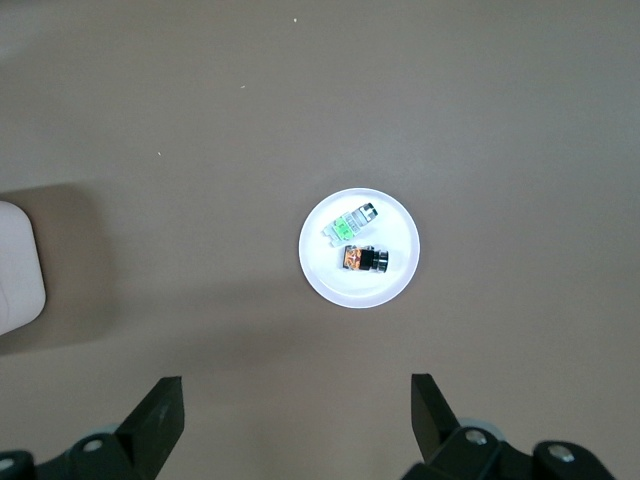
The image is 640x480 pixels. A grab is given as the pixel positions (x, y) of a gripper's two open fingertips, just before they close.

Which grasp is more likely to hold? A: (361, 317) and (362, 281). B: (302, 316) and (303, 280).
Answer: A

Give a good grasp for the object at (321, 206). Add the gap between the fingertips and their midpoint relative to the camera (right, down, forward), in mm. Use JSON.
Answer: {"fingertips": [[385, 224], [412, 200]], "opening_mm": 55, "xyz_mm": [119, -45, 601]}

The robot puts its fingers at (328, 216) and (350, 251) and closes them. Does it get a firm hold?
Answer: No

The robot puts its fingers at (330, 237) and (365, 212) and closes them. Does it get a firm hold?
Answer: No

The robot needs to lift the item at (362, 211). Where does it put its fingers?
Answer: [[339, 208], [360, 238]]

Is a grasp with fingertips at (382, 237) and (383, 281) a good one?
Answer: Yes

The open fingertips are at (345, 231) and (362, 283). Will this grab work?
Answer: No

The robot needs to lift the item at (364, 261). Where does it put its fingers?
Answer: [[364, 274], [365, 240]]

